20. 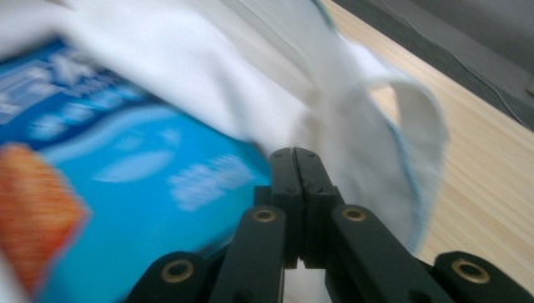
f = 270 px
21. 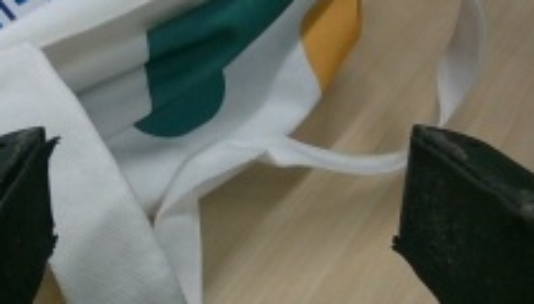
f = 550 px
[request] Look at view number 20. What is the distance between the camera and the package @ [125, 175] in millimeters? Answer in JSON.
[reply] {"estimate_mm": 125}
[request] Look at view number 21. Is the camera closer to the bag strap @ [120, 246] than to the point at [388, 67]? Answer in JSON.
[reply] {"estimate": true}
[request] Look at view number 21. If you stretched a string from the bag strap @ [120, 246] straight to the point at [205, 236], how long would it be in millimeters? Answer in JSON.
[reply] {"estimate_mm": 130}
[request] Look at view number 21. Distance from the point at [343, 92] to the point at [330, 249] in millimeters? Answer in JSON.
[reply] {"estimate_mm": 105}
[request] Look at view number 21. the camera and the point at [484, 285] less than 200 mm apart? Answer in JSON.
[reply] {"estimate": true}
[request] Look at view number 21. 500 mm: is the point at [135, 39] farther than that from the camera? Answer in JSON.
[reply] {"estimate": false}
